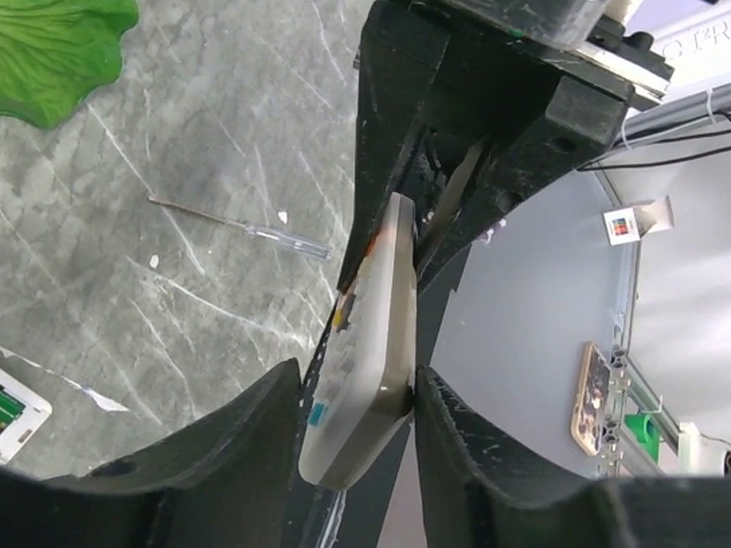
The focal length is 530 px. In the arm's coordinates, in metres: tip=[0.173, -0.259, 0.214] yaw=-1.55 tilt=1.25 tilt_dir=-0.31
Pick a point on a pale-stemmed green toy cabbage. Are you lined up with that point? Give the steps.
Pale-stemmed green toy cabbage: at (31, 49)
Where the gripper would land if lowered straight down: (356, 376)
Gap right in the picture ≈ -0.073 m
Gap up in the picture ≈ 0.154 m
Picture right, in the arm's axes = (cos(yaw), sin(yaw)) = (cos(-1.55), sin(-1.55)) = (0.021, -1.000)
Picture up, in the arm's axes = (-sin(yaw), cos(yaw)) = (1.000, 0.021)
Move = gap right × picture right + gap up × picture up = -0.073 × (0.021, -1.000) + 0.154 × (1.000, 0.021) = (0.152, 0.076) m
Target = tip + move = (0.173, -0.259) + (0.152, 0.076) = (0.325, -0.183) m
Length of the move = √(0.152² + 0.076²) = 0.170 m
Lined up (within 0.02 m)? 0.170 ≥ 0.02, so no
